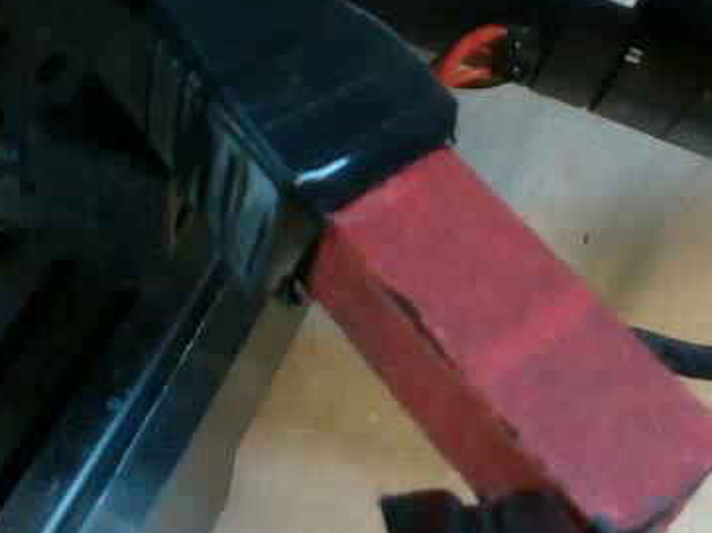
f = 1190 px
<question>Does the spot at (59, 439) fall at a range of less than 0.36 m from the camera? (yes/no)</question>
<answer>Yes</answer>
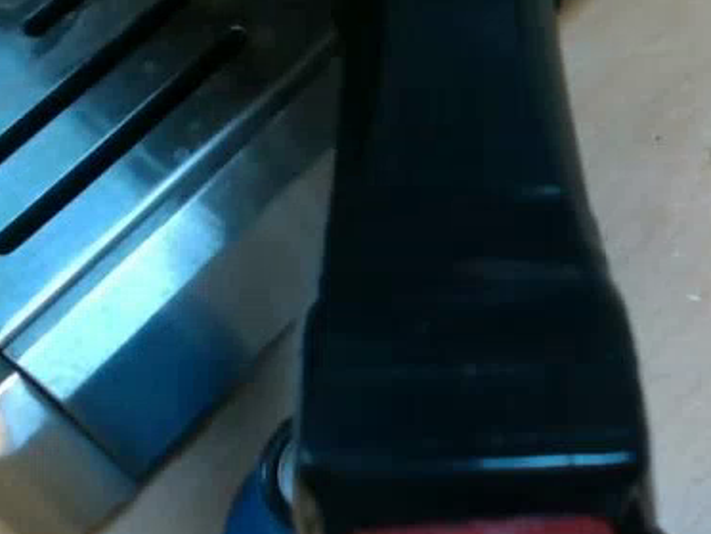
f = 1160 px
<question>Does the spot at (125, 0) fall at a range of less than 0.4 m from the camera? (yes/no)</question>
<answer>Yes</answer>
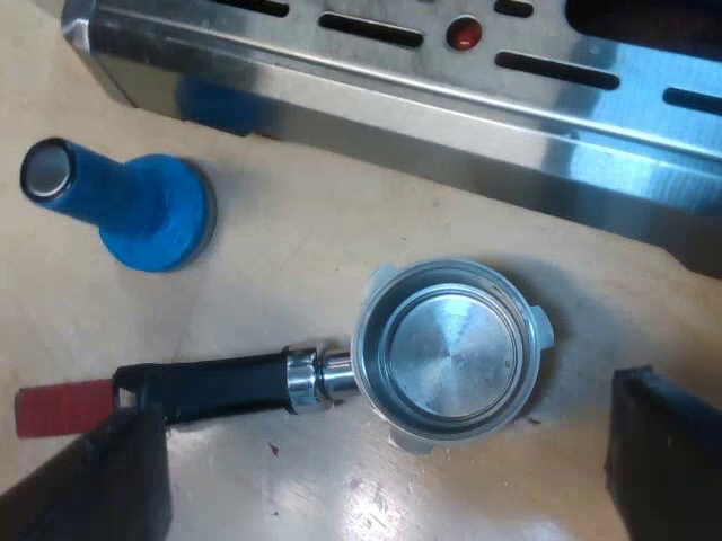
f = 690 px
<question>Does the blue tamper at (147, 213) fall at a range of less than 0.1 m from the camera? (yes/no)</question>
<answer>No</answer>
